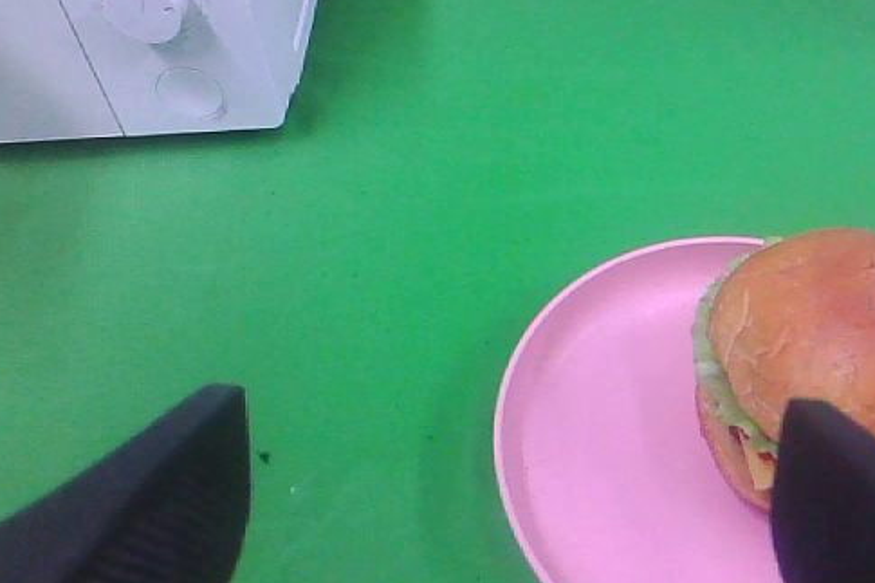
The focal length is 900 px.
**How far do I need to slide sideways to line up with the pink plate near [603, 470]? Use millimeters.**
Roughly 40 mm to the right.

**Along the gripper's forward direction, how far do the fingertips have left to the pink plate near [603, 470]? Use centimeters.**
Approximately 22.1 cm.

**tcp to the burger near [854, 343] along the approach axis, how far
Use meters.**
Still 0.172 m.

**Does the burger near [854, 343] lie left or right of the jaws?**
Pretty sure it's right.

